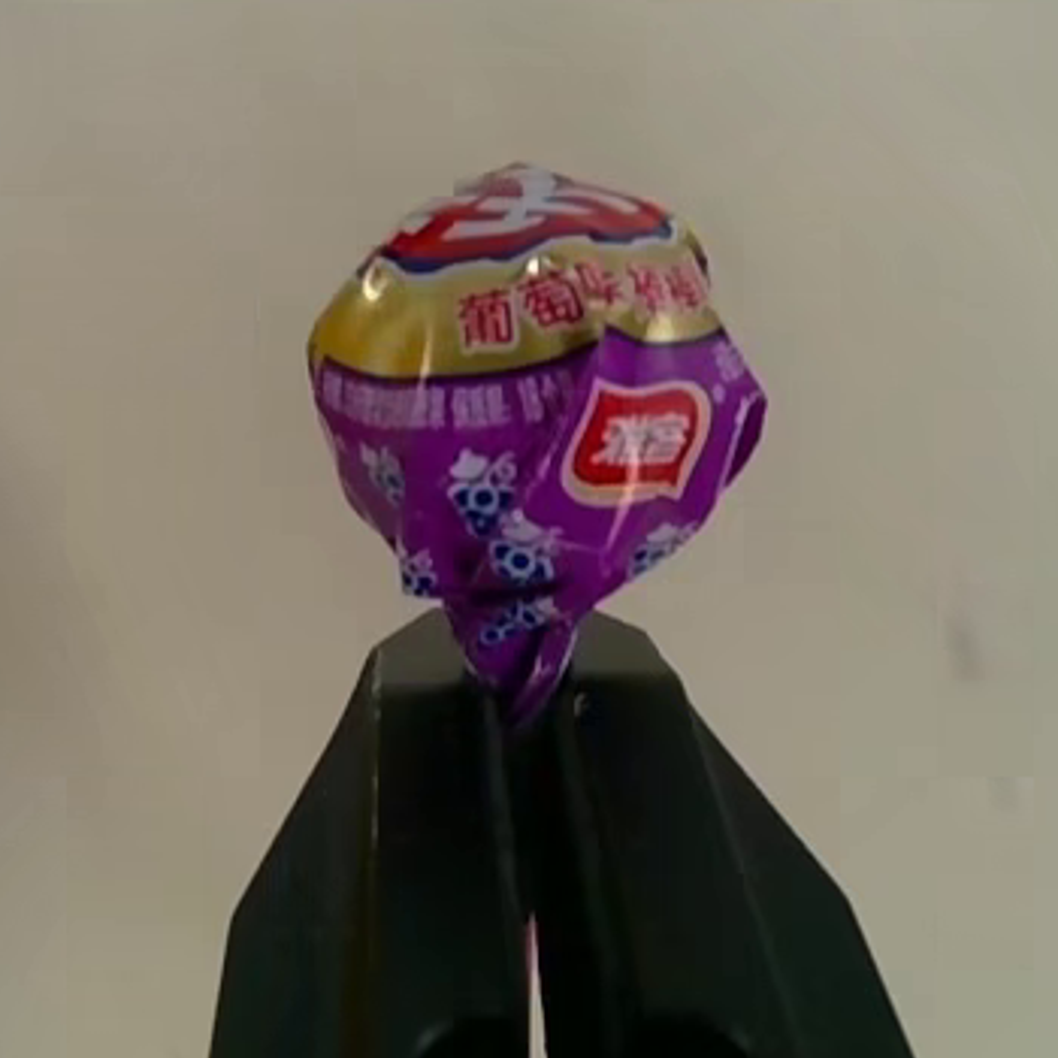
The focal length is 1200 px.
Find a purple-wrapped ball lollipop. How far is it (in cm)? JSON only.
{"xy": [536, 424], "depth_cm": 7.7}
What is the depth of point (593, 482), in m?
0.077
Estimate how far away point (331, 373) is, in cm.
8.5
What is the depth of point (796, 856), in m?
0.070
